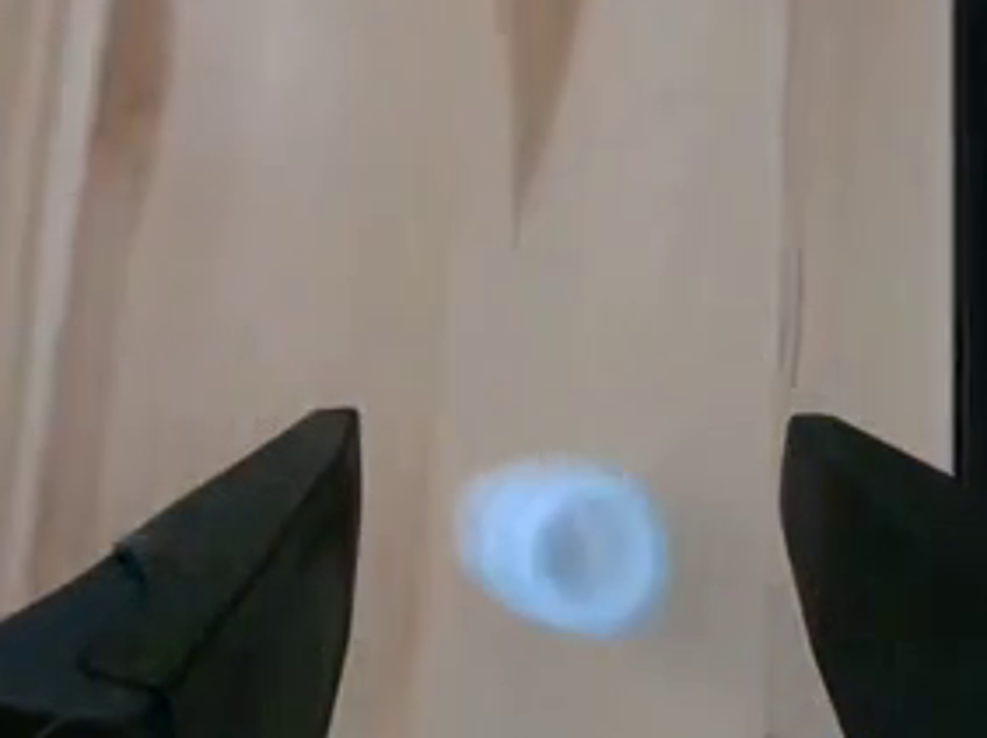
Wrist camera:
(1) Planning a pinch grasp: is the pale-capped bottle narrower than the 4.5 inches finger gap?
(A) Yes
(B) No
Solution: (A) Yes
